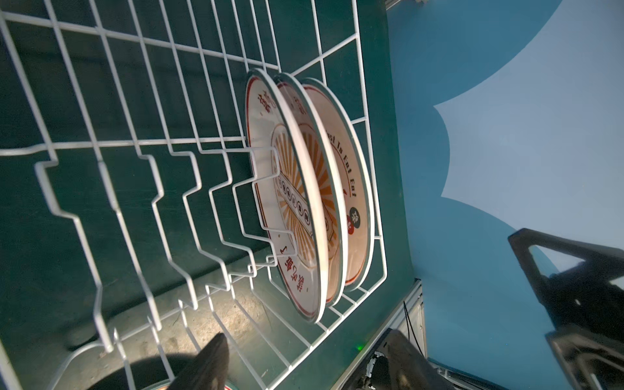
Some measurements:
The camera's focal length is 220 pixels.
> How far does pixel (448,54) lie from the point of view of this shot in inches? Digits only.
19.3
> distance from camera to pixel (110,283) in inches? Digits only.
7.4
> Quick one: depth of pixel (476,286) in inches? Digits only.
23.1
